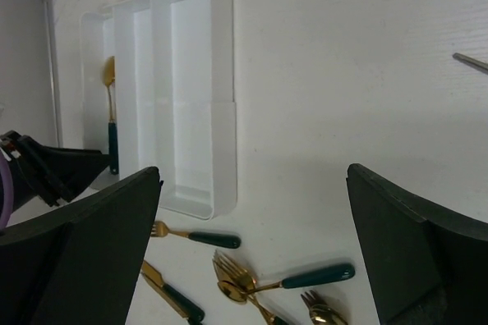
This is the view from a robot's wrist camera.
Question: Find: distance between gripper tips and the white tray at (167, 37). In centimetres, please.
Answer: 32.8

Question: How far apart are the jaw tips and the gold fork at (159, 230)? In centimetres, please.
Answer: 37.4

Question: The gold spoon at (108, 74) sits on which side of the fingers, left or right?
Answer: left

Question: Project the fingertip-to-gold spoon at (108, 74) vector onto the approach axis: how long is it? In centimetres, please.
Answer: 30.1

